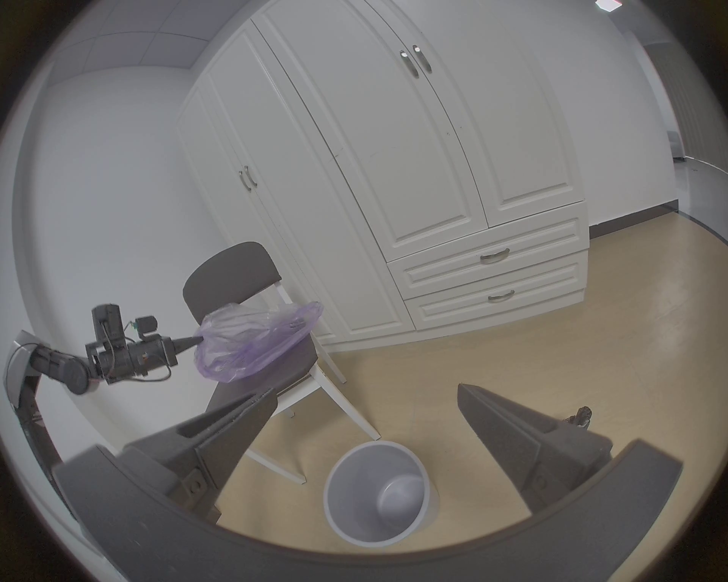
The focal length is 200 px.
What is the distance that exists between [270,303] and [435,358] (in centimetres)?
96.0

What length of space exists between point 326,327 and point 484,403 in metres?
1.065

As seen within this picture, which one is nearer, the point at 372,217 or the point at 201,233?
the point at 372,217

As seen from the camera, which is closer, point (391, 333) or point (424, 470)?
point (424, 470)

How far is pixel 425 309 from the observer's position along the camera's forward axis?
83.8 centimetres

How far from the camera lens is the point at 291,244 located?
859 mm

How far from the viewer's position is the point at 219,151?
2.267 ft

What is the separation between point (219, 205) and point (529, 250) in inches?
56.49

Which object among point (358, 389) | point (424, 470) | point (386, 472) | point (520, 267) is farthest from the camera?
point (358, 389)

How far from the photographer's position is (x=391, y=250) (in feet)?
2.431

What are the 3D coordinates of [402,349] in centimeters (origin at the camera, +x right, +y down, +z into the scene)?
(19.7, 29.1, 97.0)

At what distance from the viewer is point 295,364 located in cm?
45.0

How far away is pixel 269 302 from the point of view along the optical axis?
112.2cm

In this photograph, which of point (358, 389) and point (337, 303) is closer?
point (358, 389)

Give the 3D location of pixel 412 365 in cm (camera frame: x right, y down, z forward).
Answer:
(22.1, 33.4, 84.5)

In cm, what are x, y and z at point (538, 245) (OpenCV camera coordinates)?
(62.6, -16.5, 54.9)

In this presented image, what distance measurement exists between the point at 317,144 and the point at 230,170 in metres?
0.490

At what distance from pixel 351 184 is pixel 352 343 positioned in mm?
809

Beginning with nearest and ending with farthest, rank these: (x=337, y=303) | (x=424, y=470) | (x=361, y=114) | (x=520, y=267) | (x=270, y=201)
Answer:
(x=424, y=470), (x=361, y=114), (x=520, y=267), (x=270, y=201), (x=337, y=303)

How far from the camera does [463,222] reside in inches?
24.00

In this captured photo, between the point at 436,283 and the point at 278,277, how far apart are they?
2.029 ft

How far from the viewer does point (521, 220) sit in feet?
1.746

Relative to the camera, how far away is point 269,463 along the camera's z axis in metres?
0.456
